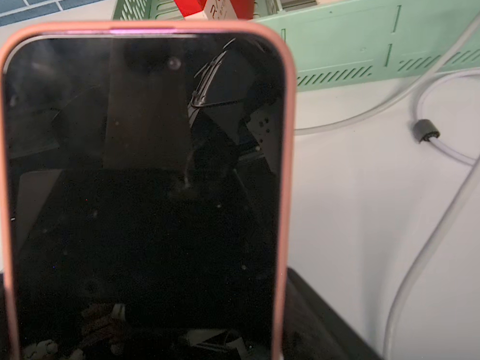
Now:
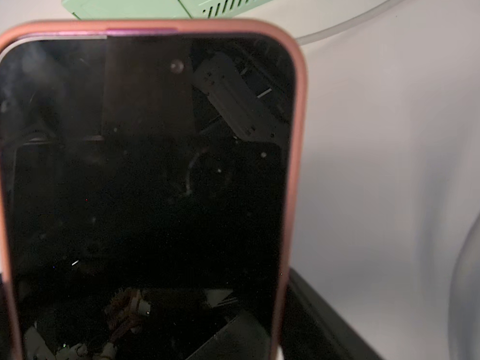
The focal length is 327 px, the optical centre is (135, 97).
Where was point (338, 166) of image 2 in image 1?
[308, 234]
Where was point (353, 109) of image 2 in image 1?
[321, 192]
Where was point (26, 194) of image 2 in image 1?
moved
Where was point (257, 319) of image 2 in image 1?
moved
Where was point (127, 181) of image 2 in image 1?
moved
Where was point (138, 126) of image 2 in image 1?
moved
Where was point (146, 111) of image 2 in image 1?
moved
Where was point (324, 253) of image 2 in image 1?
hidden
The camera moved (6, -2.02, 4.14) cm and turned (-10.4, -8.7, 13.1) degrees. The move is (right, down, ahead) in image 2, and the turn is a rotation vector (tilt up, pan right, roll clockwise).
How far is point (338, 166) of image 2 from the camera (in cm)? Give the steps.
Match in image 1: (308, 234)
Lens distortion: small, but non-square pixels can throw off triangulation
Depth ≈ 18.6 cm
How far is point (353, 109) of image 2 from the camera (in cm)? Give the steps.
Match in image 1: (321, 192)
Lens distortion: small, but non-square pixels can throw off triangulation
Depth ≈ 19.3 cm
